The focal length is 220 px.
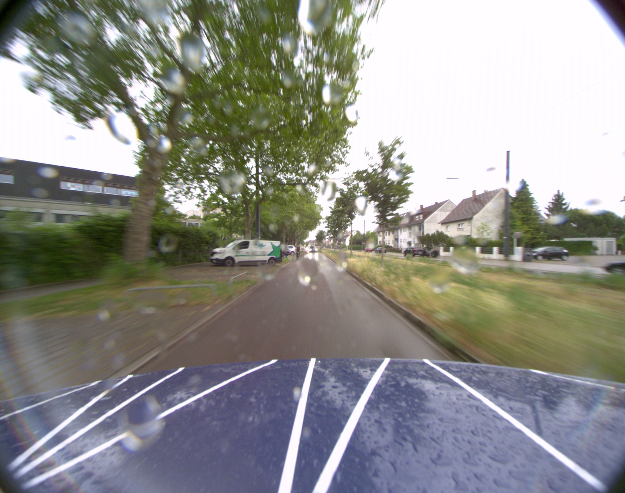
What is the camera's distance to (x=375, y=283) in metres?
8.26

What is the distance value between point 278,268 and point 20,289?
1150 centimetres

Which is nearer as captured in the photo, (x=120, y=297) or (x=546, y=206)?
(x=120, y=297)

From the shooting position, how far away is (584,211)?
1735 inches

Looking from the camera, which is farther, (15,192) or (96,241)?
(15,192)

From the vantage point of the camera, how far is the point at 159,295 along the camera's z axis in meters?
5.44

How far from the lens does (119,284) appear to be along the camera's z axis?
619cm

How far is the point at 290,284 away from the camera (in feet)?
32.0

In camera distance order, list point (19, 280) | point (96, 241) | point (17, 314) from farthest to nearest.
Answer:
point (96, 241) → point (19, 280) → point (17, 314)

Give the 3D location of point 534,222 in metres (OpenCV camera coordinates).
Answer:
(31.30, -3.75, 31.14)

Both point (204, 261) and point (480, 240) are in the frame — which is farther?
point (480, 240)

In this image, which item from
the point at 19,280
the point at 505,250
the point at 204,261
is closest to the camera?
the point at 19,280

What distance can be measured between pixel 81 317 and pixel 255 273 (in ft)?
28.3

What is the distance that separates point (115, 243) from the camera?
388 inches

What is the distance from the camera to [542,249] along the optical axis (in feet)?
111

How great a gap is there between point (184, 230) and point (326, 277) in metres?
10.3

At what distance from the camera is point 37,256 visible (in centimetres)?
709

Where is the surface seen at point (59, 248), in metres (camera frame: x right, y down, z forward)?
(-9.15, -0.04, 7.91)

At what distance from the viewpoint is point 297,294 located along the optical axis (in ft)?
25.3

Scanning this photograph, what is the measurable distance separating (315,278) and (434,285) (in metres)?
5.60

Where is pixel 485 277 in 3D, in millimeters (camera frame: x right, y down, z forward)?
(9660, 1599, 12366)

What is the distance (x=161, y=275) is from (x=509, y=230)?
30.9m

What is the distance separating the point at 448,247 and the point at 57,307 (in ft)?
128
